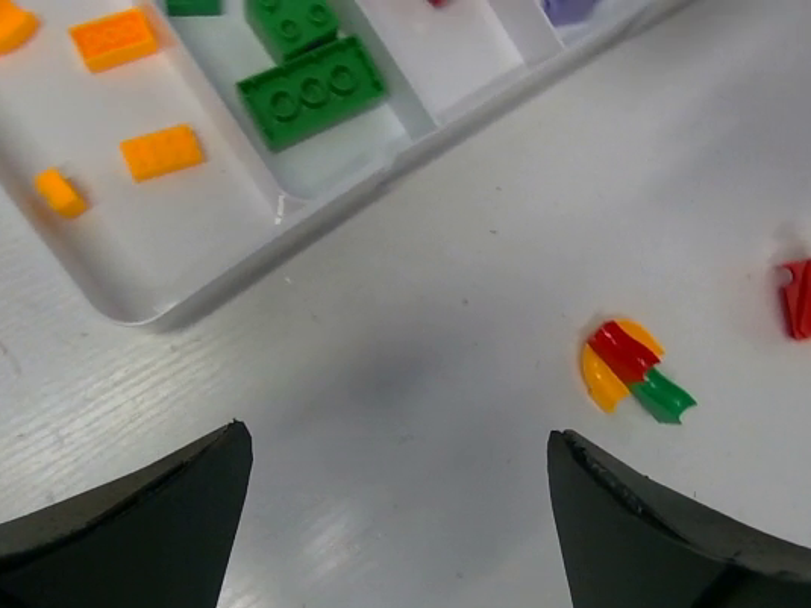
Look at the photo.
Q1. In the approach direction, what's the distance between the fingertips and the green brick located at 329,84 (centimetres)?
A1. about 20.3 centimetres

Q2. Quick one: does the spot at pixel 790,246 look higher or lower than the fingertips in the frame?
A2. higher

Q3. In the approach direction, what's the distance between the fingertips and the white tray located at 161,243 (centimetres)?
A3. about 13.5 centimetres

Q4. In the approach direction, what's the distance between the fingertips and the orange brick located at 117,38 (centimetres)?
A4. about 19.5 centimetres

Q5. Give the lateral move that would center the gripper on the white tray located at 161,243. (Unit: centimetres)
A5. left: 11.6 centimetres

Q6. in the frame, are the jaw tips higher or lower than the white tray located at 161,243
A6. lower

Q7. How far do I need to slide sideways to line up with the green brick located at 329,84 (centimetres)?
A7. left: 4.0 centimetres

